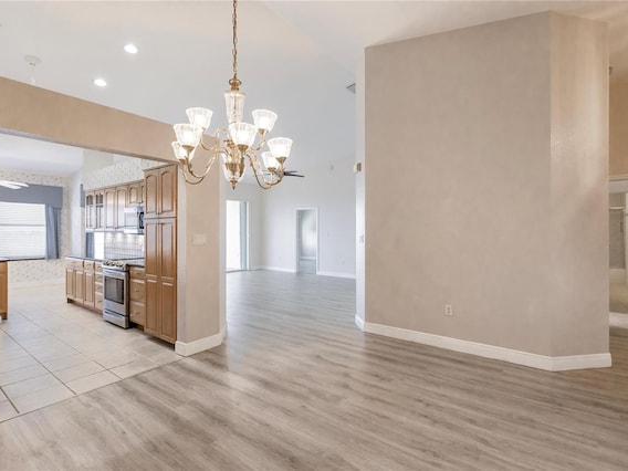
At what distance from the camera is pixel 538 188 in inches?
131

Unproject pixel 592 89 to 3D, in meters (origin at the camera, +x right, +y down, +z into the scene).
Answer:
(2.89, -1.52, 3.36)

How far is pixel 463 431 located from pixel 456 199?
242 centimetres

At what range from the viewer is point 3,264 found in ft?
17.5

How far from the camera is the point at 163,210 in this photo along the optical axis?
3.86 metres

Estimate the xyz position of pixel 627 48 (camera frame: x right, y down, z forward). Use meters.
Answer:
(3.92, -2.35, 4.04)

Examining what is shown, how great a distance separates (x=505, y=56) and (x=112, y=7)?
4.17 metres

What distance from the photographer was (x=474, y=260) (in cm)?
366

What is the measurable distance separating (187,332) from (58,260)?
770 centimetres

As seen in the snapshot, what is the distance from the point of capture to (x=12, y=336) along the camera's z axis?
172 inches

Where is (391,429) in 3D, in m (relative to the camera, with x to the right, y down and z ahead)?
(0.54, 1.35, 2.26)

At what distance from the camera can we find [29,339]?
4.25 metres

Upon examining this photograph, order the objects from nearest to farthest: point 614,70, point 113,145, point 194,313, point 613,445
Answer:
point 613,445, point 113,145, point 194,313, point 614,70

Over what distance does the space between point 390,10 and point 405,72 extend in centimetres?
77

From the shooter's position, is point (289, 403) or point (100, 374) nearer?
point (289, 403)

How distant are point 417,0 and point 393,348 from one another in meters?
3.71

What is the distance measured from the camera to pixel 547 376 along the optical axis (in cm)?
309

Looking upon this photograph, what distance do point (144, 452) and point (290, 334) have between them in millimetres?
2416

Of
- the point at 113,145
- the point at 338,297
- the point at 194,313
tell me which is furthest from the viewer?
the point at 338,297

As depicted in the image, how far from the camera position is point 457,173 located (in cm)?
375

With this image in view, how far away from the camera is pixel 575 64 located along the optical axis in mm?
3320

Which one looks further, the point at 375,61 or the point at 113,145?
the point at 375,61

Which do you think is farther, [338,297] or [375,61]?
[338,297]
